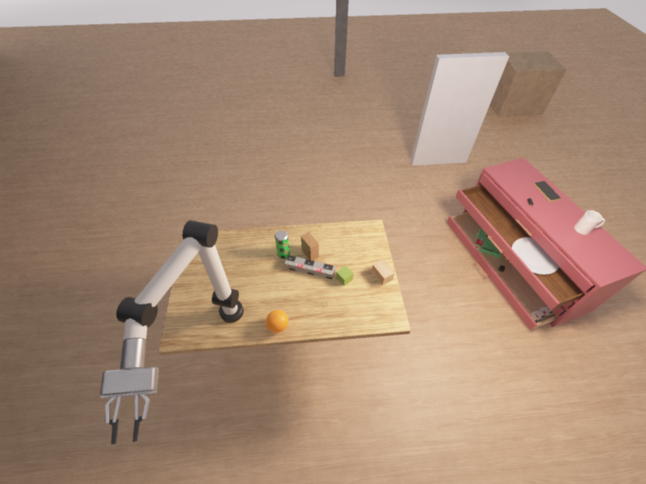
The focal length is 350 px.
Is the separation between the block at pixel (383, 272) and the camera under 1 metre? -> nope
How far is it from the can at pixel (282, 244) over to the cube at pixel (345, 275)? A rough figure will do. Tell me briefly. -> Approximately 0.3 metres.
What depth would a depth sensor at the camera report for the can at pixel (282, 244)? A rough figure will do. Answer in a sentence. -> It's 1.4 metres away.
